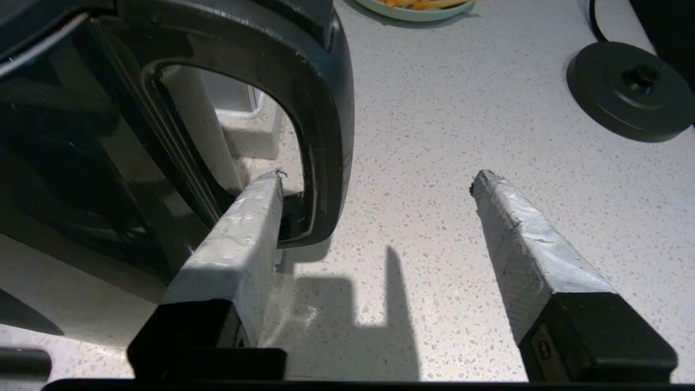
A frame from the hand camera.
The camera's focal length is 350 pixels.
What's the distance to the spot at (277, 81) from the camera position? 8.5cm
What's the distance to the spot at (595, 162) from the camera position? 35.8cm
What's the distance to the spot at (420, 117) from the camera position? 35.9cm
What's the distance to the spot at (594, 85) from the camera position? 38.9cm
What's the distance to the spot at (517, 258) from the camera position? 9.1cm
